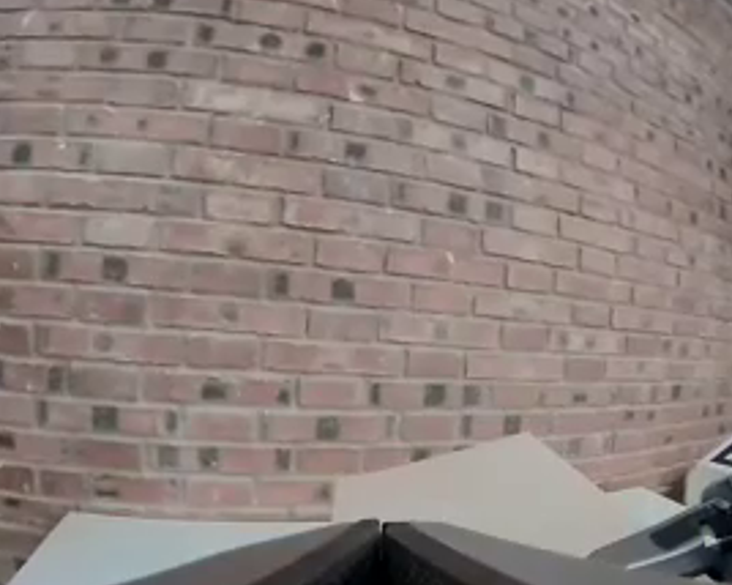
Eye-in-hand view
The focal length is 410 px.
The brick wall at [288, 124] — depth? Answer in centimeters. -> About 67.1 centimeters.
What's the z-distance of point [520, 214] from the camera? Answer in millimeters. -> About 792 millimeters.
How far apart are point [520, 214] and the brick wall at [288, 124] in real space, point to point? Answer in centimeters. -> About 47.2 centimeters.
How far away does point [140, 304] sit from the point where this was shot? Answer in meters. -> About 0.602 meters.
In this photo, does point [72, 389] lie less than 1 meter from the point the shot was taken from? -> Yes.
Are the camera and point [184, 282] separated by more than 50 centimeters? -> Yes.
